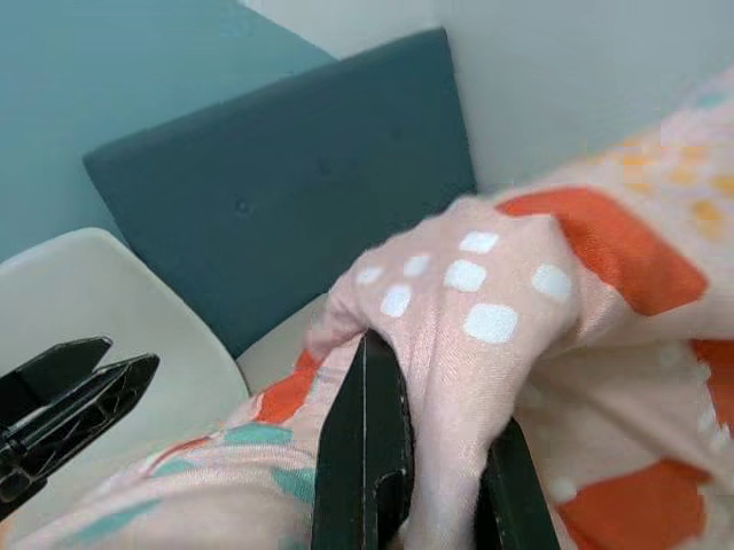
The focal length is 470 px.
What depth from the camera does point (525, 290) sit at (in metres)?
0.08

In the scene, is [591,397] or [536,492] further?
[591,397]

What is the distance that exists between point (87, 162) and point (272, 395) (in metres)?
0.87

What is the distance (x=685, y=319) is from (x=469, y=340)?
0.164 feet

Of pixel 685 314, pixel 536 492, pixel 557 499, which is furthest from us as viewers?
pixel 557 499

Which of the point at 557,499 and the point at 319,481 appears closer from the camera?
the point at 319,481

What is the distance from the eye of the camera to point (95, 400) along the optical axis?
0.22 m

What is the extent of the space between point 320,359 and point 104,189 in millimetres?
849

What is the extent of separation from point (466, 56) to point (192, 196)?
0.67m

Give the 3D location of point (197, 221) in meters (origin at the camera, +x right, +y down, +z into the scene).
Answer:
(-0.337, -0.095, 0.908)

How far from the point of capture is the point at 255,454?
99 mm

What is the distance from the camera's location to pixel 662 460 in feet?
0.38

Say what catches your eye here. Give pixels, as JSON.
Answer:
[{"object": "white chair", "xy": [116, 332]}]

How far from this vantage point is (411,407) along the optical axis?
0.07 meters

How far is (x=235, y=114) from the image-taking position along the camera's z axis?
900 millimetres

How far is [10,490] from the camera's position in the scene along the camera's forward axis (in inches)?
7.26

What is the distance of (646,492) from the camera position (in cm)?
11.7

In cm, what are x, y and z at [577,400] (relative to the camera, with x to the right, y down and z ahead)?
(5.2, 3.3, 11.6)
